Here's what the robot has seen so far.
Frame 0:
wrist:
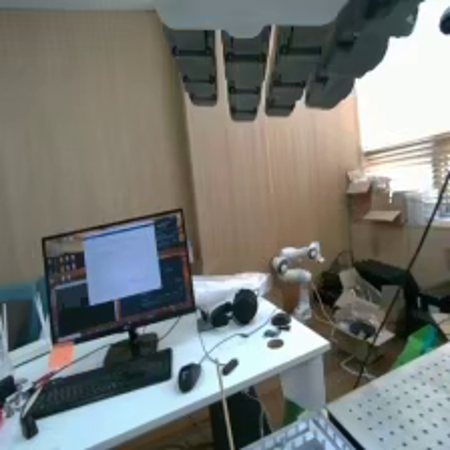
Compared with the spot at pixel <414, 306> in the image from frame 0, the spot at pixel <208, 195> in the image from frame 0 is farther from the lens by 0.55 metres.
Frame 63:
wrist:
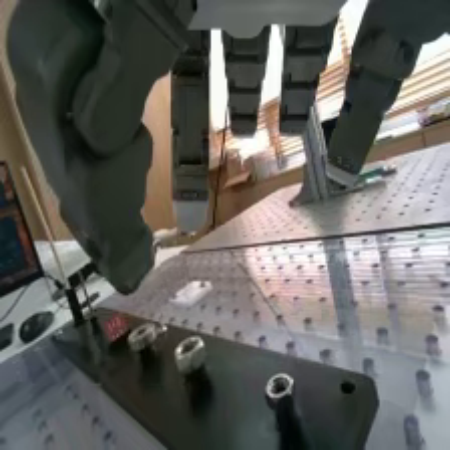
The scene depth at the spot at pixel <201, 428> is 0.14 metres.
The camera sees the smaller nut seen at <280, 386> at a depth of 0.13 metres.
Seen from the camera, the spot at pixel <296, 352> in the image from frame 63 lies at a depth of 0.17 metres.
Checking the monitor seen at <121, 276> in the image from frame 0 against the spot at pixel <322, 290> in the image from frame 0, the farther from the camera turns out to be the spot at pixel <322, 290> in the image from frame 0.
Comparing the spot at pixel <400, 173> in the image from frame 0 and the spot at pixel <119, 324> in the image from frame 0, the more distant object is the spot at pixel <400, 173> in the image from frame 0.
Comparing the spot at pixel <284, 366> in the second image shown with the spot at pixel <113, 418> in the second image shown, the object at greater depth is the spot at pixel <113, 418> in the second image shown.
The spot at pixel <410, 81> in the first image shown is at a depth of 2.72 metres.
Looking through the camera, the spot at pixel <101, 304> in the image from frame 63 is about 0.45 metres away.
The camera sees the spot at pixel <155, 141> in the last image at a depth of 3.03 metres.
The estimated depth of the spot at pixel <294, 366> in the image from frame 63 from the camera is 0.15 metres.
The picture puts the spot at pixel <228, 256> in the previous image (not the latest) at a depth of 2.78 metres.
